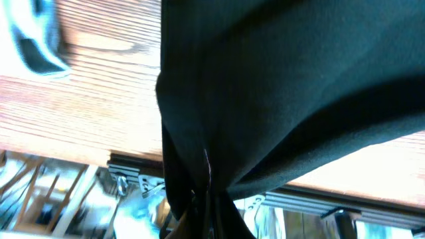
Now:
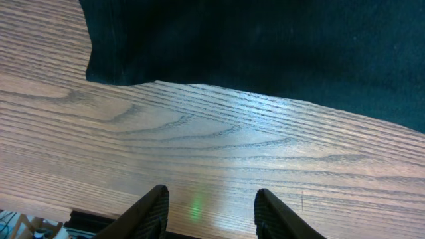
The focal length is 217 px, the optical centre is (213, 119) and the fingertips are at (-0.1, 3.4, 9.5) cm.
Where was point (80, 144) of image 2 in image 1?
[131, 88]
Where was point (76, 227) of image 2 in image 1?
[118, 163]
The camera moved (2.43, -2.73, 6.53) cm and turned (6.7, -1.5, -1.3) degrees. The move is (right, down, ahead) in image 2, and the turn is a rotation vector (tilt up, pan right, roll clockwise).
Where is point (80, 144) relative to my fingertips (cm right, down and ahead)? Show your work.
Same point in image 1: (131, 88)
Lens distortion: small
Without the rotation = (131, 88) rotated by (-6.7, 1.5, 1.3) degrees = (139, 112)
Parallax in x = 139 - 80 = 59 px
Pixels from centre = 139 - 213 = -74 px
Depth = (focal length * move right - pixels from centre * move ahead) / parallax = (217 * 2.43 - (-74) * 6.53) / 59 = (527.31 - (-483.22)) / 59 = 1010.53 / 59 = 17.1 cm
Right of the camera = (x - centre x) * depth / focal length = (80 - 213) * 17.1 / 217 = -10.5 cm
Down from the camera = (y - centre y) * depth / focal length = (144 - 119) * 17.1 / 217 = 2.0 cm
Offset = (right, down, depth) - fingertips = (-10.5, 2.0, 17.1) - (-0.1, 3.4, 9.5) = (-10.4, -1.4, 7.6) cm
Would closing now pinch that exact spot? no
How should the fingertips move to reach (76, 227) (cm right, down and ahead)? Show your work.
Same point in image 1: (118, 163)
Lens distortion: small
Without the rotation = (118, 163) rotated by (-6.7, 1.5, 1.3) degrees = (121, 187)
Parallax in x = 121 - 76 = 45 px
Pixels from centre = 121 - 213 = -92 px
Depth = (focal length * move right - pixels from centre * move ahead) / parallax = (217 * 2.43 - (-92) * 6.53) / 45 = (527.31 - (-600.76)) / 45 = 1128.07 / 45 = 25.1 cm
Right of the camera ~ -16.1 cm
Down from the camera ~ 12.6 cm
Offset = (right, down, depth) - fingertips = (-16.1, 12.6, 25.1) - (-0.1, 3.4, 9.5) = (-16.0, 9.2, 15.6) cm
Would closing now pinch that exact spot? no
